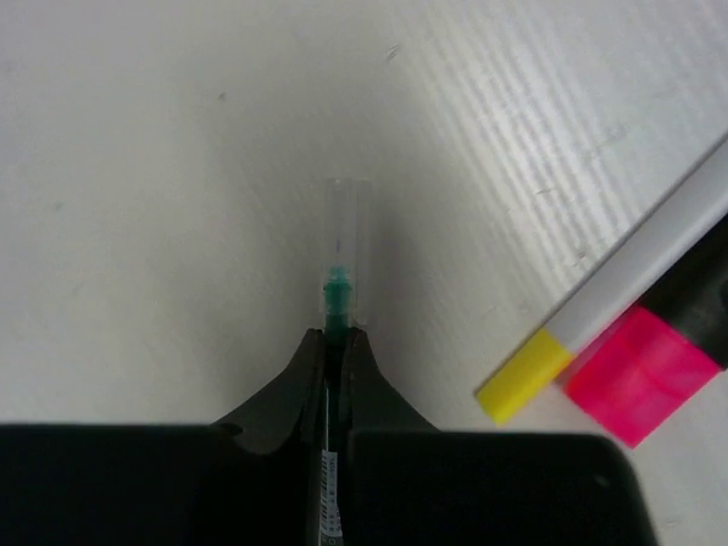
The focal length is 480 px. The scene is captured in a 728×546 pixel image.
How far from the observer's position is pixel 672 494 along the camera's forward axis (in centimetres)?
14.7

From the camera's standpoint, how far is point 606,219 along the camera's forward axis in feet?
0.45

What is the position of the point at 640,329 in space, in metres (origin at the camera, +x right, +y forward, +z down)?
(0.075, 0.129, 0.015)

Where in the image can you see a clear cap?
(337, 293)

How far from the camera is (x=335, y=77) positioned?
0.464 ft

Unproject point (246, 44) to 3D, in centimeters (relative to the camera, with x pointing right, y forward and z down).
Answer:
(-3.5, 14.4, -6.8)

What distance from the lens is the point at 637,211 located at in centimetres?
13.5

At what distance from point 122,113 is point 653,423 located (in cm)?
18.5

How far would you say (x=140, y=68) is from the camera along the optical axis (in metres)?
0.15

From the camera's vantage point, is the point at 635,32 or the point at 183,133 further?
the point at 183,133

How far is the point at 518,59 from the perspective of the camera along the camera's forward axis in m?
0.13

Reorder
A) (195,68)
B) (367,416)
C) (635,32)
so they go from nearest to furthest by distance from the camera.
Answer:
1. (367,416)
2. (635,32)
3. (195,68)

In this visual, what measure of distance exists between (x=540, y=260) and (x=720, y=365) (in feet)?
0.17

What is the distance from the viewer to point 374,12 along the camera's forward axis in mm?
136

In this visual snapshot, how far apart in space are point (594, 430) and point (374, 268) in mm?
86

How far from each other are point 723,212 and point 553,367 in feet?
0.20

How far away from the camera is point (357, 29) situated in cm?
13.8
